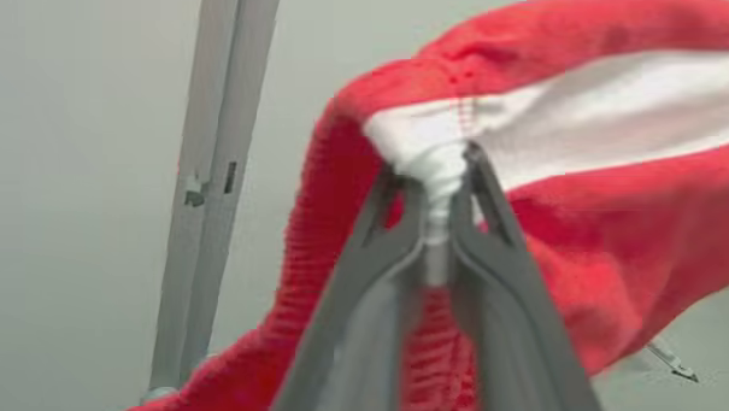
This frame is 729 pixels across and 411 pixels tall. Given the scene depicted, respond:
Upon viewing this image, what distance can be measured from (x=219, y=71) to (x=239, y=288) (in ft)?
0.854

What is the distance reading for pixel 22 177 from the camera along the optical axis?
476 mm

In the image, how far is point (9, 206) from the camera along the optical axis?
1.585 ft

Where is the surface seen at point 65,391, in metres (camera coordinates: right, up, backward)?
(-0.286, -0.177, -0.609)

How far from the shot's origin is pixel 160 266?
593 millimetres

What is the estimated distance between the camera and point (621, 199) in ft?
0.428

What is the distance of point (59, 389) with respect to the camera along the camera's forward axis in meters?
0.604

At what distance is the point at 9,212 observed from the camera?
1.595 feet

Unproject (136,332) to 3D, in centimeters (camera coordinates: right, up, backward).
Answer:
(-22.4, -12.3, -61.9)

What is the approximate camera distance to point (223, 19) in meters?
0.488

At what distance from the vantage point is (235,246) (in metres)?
0.636

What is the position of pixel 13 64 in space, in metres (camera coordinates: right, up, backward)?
(-0.252, 0.102, -0.428)

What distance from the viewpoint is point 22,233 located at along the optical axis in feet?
1.645

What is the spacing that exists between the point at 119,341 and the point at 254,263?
5.82 inches
